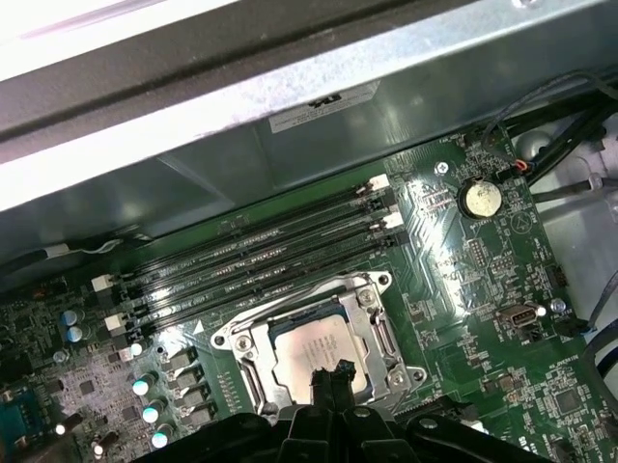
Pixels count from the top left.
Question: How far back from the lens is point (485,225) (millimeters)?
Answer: Estimated at 215 mm.

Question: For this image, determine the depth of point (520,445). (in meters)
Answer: Somewhere near 0.212 m.

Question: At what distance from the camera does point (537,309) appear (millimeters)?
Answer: I'd estimate 202 mm.

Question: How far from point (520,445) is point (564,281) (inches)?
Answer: Estimated: 3.7 in.

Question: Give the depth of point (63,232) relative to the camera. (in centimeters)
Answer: Around 14.7 cm.

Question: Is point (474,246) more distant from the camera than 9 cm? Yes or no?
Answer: Yes

